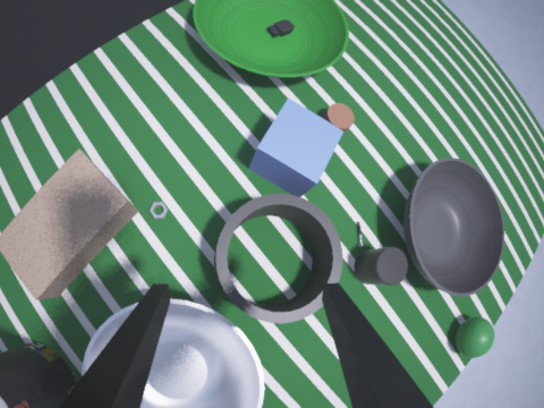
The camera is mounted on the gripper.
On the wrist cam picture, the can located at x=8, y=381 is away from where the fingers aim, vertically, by 70mm down.
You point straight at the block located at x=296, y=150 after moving 37mm to the right and 46mm up.
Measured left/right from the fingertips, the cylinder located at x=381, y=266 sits 106mm to the right.
